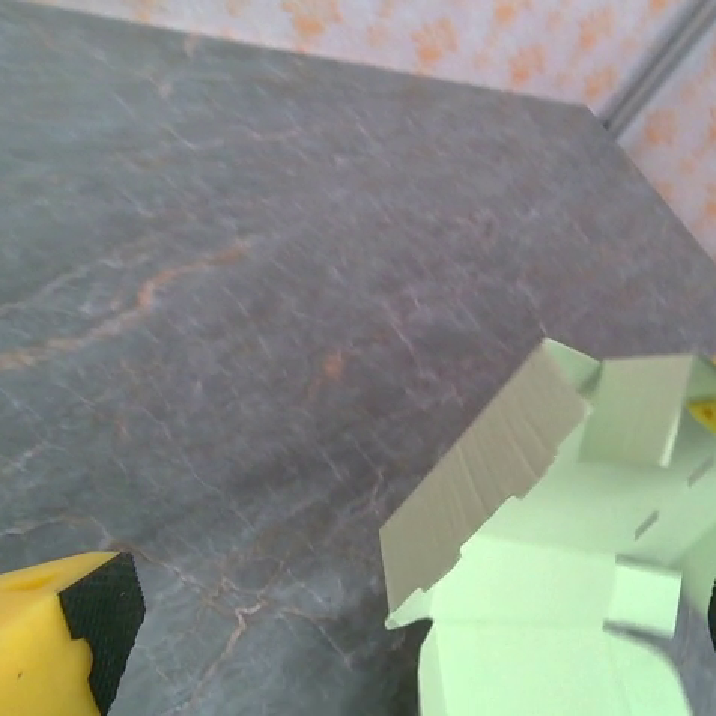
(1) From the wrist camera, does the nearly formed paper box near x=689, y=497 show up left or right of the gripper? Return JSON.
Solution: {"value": "right"}
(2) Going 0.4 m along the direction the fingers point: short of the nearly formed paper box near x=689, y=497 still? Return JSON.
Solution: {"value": false}
